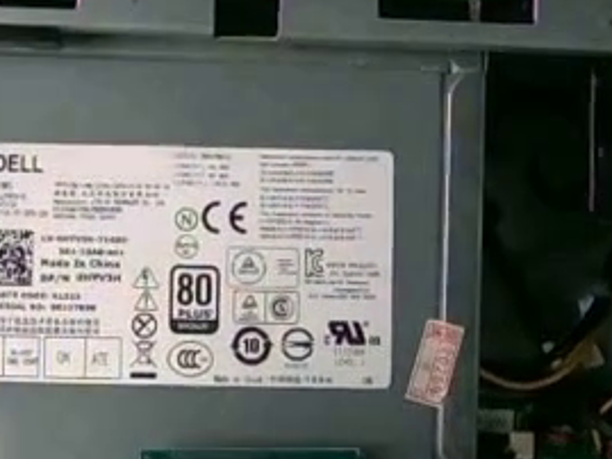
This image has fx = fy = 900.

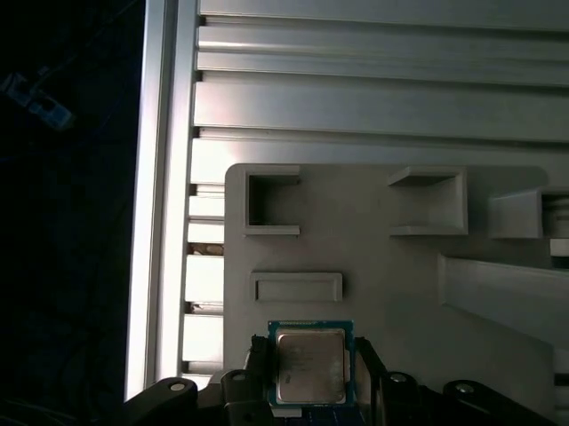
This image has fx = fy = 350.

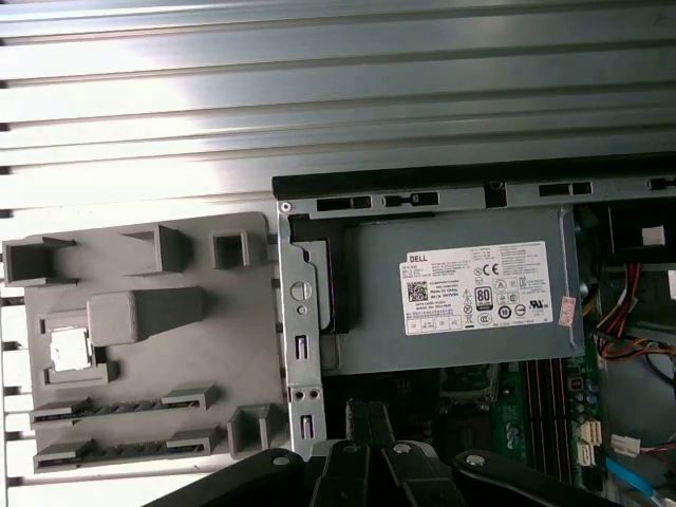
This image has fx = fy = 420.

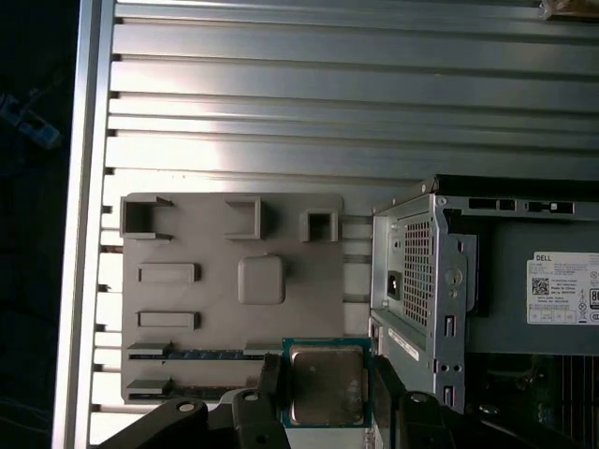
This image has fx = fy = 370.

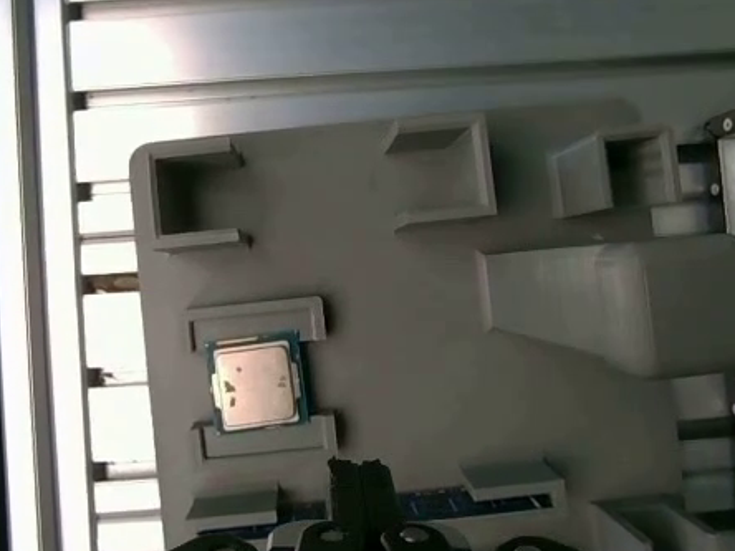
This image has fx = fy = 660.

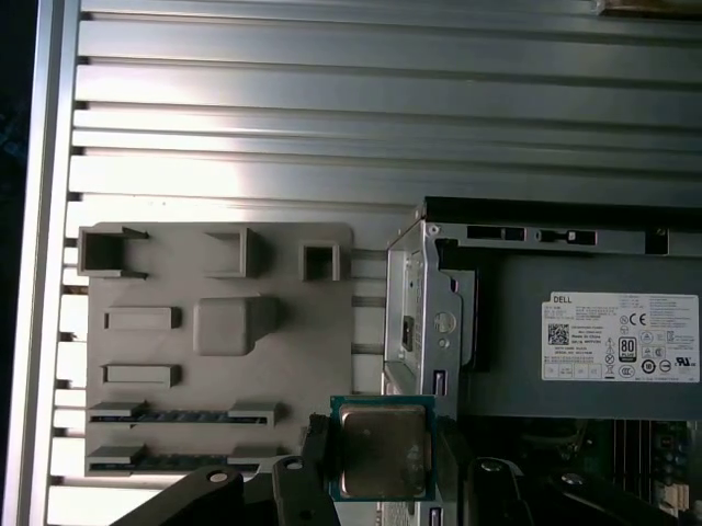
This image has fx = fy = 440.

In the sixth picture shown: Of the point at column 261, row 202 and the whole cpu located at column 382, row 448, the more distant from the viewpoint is the point at column 261, row 202.
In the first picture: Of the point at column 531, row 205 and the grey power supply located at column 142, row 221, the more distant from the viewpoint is the point at column 531, row 205.
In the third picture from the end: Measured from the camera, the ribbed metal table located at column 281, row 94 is 384 millimeters away.
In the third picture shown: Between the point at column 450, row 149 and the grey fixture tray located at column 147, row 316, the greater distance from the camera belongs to the point at column 450, row 149.
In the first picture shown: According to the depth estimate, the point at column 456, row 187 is 167 millimeters from the camera.
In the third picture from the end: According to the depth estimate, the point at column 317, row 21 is 387 millimeters from the camera.
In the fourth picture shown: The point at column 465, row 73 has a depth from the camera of 386 millimeters.
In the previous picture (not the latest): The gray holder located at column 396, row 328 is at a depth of 277 millimeters.
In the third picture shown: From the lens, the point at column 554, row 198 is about 210 millimeters away.
